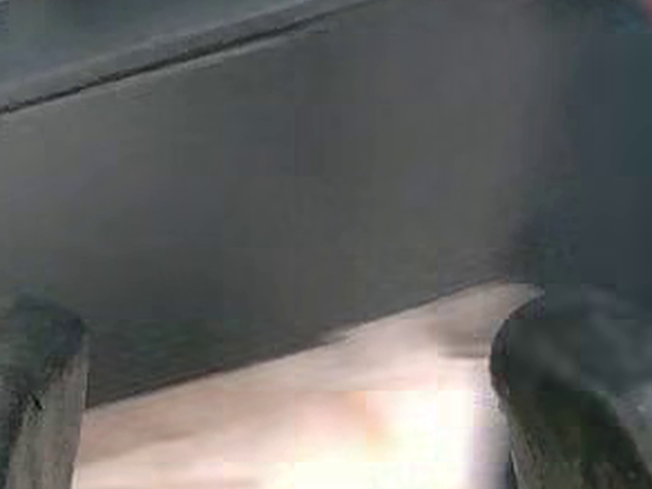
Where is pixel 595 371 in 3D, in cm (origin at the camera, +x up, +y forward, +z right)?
(-1.1, 8.1, 2.3)

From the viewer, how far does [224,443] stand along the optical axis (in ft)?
3.196

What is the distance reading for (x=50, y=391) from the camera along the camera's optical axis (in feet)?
0.252

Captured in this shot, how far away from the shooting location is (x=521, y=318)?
0.320 ft

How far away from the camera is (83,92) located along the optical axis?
594 mm

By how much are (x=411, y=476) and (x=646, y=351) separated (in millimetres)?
880

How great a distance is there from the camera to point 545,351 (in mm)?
89

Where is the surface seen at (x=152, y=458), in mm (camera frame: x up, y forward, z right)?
(-234, 966, -188)

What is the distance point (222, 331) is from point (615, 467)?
707mm

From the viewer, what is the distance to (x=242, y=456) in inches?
37.80

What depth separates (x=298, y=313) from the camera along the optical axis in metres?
0.783

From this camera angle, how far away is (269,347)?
2.600 ft

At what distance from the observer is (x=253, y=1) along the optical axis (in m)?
0.609

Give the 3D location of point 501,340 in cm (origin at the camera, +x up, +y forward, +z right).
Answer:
(-1.0, 9.8, 1.8)
